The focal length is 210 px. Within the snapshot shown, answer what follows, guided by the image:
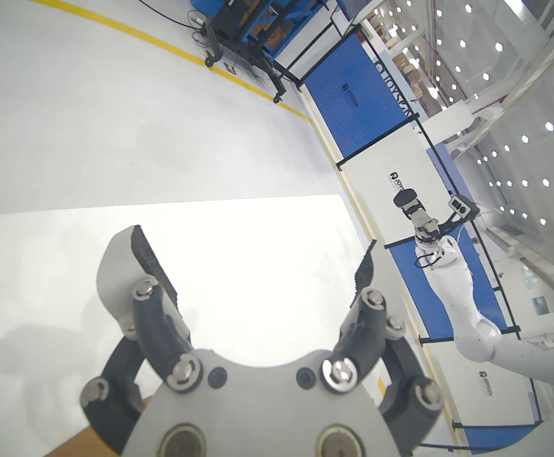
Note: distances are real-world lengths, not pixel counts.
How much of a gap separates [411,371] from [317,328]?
0.435 m

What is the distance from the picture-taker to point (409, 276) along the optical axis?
9.646ft

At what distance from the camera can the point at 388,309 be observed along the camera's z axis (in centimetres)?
8.0

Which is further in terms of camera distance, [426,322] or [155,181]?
[426,322]

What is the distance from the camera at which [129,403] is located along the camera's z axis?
6.2 centimetres

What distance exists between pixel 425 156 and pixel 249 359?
3.258m

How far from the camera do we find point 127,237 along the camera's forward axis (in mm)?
96

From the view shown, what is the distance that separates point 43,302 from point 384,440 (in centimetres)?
25.5

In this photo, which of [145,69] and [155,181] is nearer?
[155,181]

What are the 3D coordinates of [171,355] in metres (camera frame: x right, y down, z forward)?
(-0.030, 0.040, 0.066)

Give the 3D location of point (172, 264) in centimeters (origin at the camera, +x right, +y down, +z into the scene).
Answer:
(-12.1, 4.2, 27.0)

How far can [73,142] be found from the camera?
78.3cm

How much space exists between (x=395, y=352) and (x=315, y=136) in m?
3.442

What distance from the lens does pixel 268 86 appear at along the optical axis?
8.256 feet

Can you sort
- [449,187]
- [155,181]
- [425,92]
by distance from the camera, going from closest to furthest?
[155,181]
[449,187]
[425,92]

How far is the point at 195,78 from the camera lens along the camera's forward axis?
1.519 meters

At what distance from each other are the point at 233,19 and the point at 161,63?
0.905 meters

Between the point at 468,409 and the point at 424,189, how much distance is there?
3064 mm

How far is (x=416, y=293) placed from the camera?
2896 millimetres

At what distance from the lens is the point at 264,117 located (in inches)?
81.81

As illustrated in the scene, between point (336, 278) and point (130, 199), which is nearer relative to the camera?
point (336, 278)

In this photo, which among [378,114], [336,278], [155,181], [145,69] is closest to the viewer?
[336,278]

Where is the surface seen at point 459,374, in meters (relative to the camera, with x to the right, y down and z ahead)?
(2.659, 1.930, 2.557)
